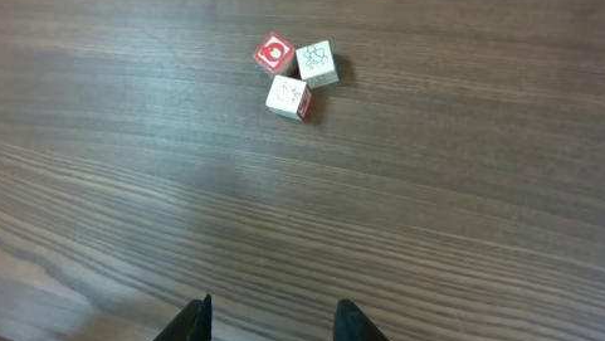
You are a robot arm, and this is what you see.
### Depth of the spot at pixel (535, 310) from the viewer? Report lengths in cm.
The spot at pixel (535, 310) appears at a camera distance of 32.9 cm.

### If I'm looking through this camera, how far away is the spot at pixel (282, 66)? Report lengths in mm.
In camera coordinates, the spot at pixel (282, 66) has a depth of 369 mm.

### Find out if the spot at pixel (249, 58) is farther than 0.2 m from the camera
Yes

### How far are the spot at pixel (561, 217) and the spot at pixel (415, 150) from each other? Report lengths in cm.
The estimated distance from the spot at pixel (415, 150) to the spot at pixel (561, 217) is 12.1 cm.

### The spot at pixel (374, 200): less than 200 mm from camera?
No

